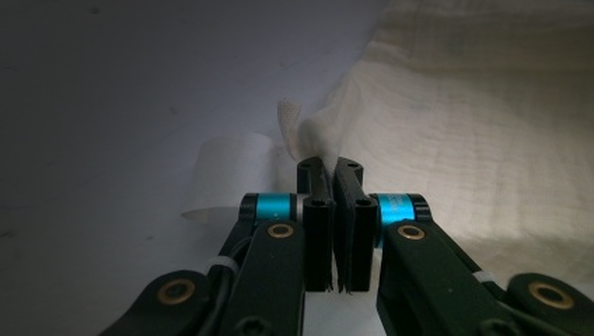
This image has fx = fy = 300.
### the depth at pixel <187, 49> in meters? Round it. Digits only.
0.18

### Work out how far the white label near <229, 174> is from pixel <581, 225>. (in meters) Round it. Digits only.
0.13

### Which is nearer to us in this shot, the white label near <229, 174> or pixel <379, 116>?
white label near <229, 174>

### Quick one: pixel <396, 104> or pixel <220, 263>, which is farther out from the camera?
pixel <396, 104>

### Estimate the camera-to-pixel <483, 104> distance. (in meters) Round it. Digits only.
0.16

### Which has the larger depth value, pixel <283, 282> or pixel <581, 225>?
pixel <581, 225>

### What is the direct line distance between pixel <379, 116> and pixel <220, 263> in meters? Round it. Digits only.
0.11

